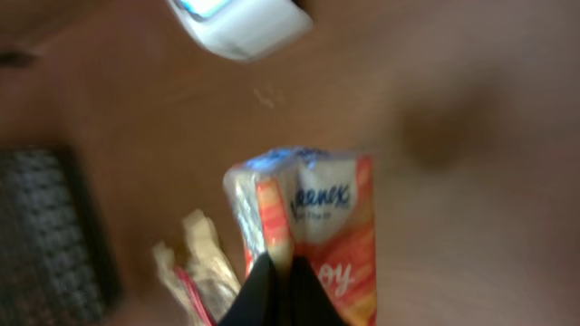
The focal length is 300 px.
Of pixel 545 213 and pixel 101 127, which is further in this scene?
pixel 101 127

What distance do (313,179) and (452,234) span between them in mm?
192

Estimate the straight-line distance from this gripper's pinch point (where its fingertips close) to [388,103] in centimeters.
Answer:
18.2

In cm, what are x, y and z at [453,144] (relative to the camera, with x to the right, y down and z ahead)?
(12.3, -1.3, 21.7)

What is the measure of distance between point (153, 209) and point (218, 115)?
0.692 feet

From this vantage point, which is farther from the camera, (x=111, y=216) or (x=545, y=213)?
(x=111, y=216)

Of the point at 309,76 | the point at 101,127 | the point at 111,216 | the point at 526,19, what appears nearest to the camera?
the point at 526,19

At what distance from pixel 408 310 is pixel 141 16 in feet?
1.47

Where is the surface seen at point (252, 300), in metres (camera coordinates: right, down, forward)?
(-0.008, 0.030, 0.064)

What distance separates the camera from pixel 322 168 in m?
0.09

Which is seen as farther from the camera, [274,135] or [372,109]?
[274,135]

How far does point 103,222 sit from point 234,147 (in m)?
0.38

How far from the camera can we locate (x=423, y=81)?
218 millimetres

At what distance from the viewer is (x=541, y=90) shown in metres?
0.18

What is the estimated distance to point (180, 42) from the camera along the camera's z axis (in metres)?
0.35

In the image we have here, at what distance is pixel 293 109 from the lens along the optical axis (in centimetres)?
28.3

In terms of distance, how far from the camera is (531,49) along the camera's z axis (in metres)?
0.18

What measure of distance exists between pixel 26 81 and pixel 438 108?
0.78 metres

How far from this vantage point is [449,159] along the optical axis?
0.22 metres

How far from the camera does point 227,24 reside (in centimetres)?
23.3

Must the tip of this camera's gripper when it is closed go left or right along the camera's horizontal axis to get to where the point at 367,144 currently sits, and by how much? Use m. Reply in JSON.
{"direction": "right", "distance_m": 0.069}

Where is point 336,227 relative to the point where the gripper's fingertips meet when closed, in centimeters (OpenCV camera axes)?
(1.6, -1.3, 0.1)

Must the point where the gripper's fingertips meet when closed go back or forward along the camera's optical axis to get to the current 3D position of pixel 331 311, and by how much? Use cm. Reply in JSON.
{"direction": "back", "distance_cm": 3.6}

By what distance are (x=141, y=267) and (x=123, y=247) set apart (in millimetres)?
55

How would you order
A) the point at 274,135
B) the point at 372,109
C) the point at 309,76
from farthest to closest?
1. the point at 274,135
2. the point at 309,76
3. the point at 372,109

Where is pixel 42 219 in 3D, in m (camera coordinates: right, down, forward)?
(-0.403, 0.095, 0.478)

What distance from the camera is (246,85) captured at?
30.7 centimetres
